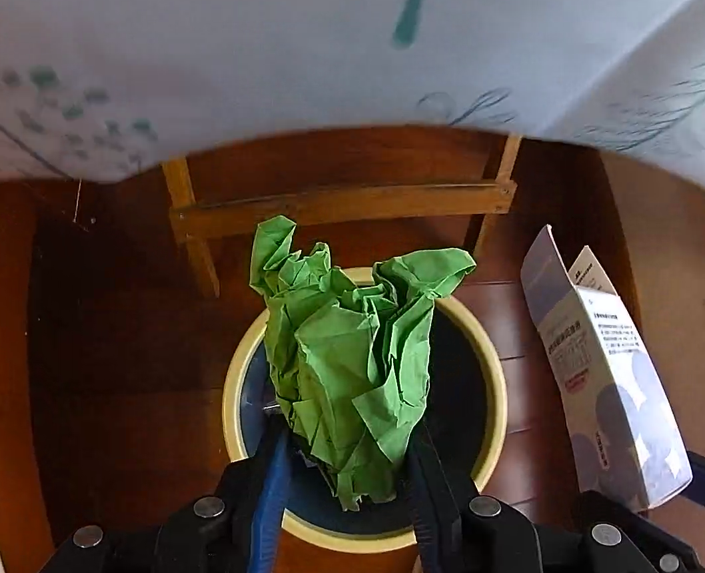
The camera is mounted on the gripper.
Query: Work out how far the crumpled green paper near <352, 366> is from the camera's viewpoint. (in cm)
Result: The crumpled green paper near <352, 366> sits about 8.9 cm away.
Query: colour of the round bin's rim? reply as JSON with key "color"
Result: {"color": "yellow"}
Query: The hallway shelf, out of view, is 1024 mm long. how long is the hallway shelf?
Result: 1024 mm long
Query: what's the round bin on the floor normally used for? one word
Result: Trash
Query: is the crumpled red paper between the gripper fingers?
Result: Yes, but it's green, not red
